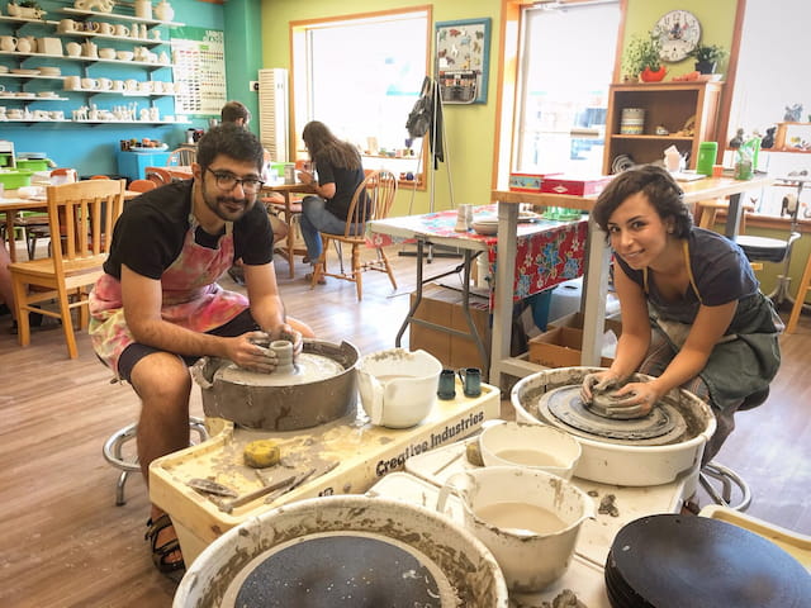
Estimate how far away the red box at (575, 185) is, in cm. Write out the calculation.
Opposite edges: (541, 183), (605, 185)
Actual span ≈ 24.6 cm
Span in pixels = √((605 - 541)² + (185 - 183)²) = 64 px
Focal length ≈ 640 px
Distance from the camera = focal length · actual span / span in pixels = 640 · 24.6 / 64 = 246.0 cm
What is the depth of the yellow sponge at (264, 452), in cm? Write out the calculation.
Opposite edges: (242, 454), (281, 454)
Actual span ≈ 6.8 cm
Span in pixels = 281 - 242 = 39 px
Distance from the camera = focal length · actual span / span in pixels = 640 · 6.8 / 39 = 111.6 cm
